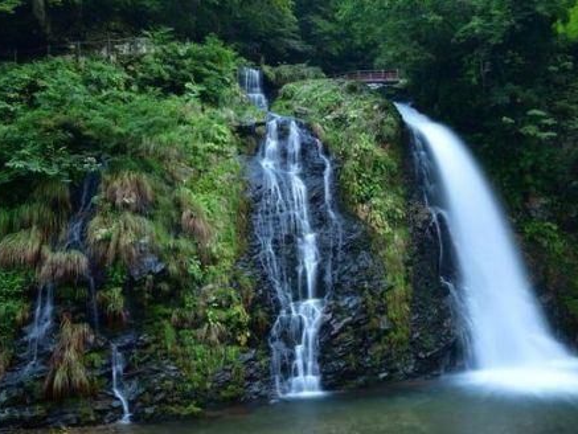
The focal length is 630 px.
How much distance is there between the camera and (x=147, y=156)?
1260cm

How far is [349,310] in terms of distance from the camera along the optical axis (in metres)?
12.4

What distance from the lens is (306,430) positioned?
9277mm

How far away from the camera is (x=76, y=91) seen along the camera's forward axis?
12973mm

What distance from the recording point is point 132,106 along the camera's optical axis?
506 inches

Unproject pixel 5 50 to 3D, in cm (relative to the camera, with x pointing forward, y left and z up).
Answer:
(1747, 788, 462)

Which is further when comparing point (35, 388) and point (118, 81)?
point (118, 81)

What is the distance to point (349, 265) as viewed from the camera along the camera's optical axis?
12914 mm

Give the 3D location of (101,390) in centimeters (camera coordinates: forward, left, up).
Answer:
(1011, 302, -280)

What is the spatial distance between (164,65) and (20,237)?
718 centimetres

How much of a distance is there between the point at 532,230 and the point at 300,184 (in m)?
6.49

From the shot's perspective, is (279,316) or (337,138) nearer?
(279,316)

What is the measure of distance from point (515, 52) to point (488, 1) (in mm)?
1632

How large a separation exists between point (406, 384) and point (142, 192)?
20.3 ft

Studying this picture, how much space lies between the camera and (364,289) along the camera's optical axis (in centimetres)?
1272

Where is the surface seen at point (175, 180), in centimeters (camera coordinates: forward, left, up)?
(1271, 230, 73)

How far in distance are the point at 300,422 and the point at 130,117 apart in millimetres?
6768

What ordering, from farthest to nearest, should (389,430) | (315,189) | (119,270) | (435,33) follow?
(435,33)
(315,189)
(119,270)
(389,430)

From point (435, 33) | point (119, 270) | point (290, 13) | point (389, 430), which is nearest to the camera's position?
point (389, 430)

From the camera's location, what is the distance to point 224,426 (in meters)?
9.60

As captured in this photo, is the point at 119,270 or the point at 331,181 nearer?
the point at 119,270

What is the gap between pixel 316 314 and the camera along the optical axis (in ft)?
39.9

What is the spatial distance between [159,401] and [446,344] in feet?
19.9
